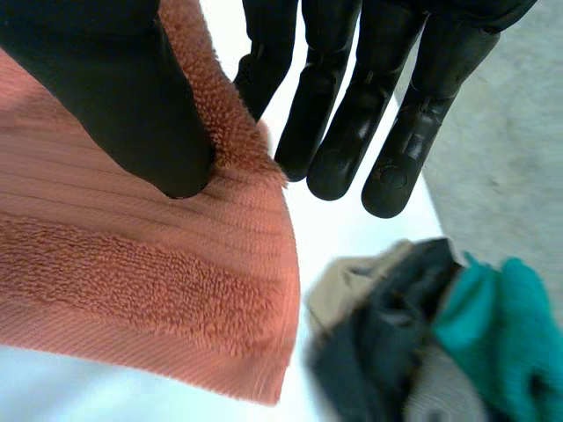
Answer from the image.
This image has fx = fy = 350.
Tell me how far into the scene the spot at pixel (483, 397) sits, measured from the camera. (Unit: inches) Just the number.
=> 9.4
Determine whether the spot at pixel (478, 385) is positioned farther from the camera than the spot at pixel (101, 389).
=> Yes.
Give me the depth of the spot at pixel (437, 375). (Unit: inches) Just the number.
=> 10.2
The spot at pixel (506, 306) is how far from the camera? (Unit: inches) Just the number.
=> 11.0
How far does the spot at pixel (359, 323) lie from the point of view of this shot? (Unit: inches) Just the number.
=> 12.1
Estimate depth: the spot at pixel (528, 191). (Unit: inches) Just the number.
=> 22.3
